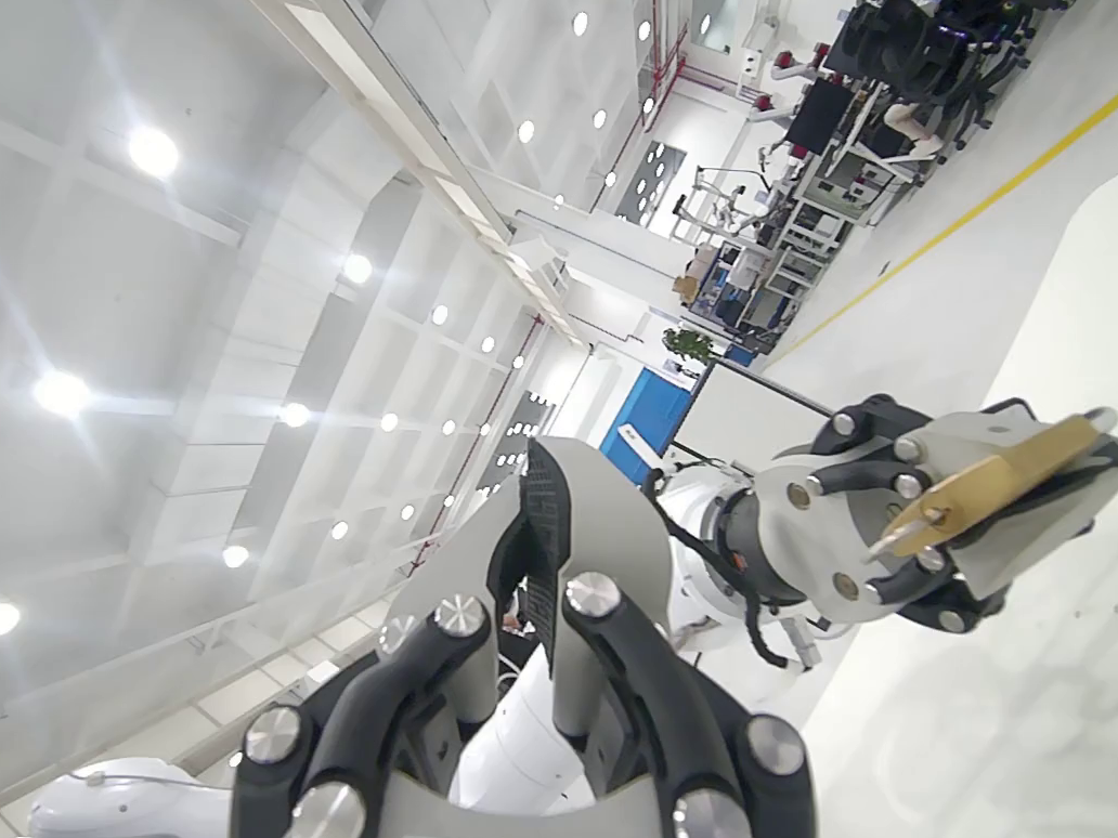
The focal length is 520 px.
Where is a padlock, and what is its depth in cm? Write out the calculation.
Pixel: (1002, 478)
Opposite edges: (970, 465), (997, 511)
Apparent span = sqrt((997 - 970)**2 + (511 - 465)**2) = 53 px
Physical span ~ 1.3 cm
Distance from the camera = focal length * physical span / apparent span = 520 * 1.3 / 53 = 12.8 cm
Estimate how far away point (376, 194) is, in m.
4.172
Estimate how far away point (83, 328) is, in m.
2.998
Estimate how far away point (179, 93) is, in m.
2.869
